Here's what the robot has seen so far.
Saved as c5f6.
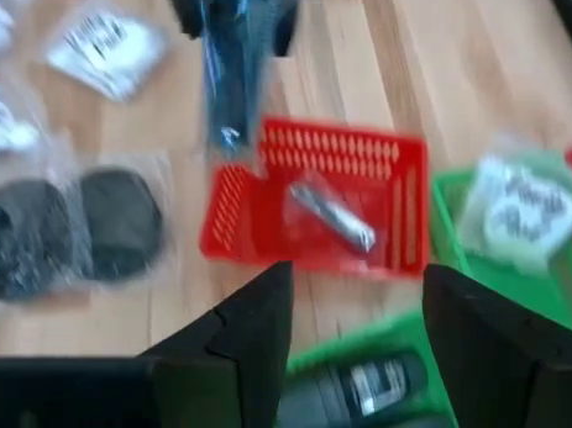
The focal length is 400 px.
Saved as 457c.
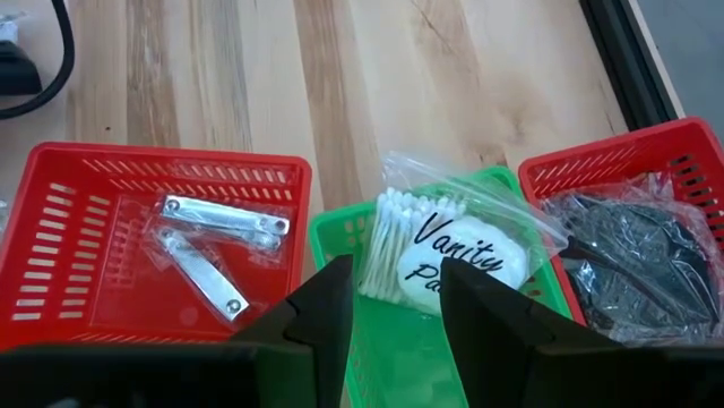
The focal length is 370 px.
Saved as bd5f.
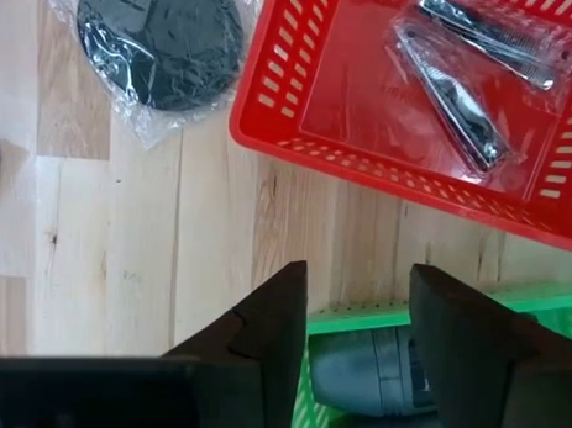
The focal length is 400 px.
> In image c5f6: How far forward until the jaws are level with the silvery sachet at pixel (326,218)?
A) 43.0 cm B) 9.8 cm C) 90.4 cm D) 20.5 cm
D)
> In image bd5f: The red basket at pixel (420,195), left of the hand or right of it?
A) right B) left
A)
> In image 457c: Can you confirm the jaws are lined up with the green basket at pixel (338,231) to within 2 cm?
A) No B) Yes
A)
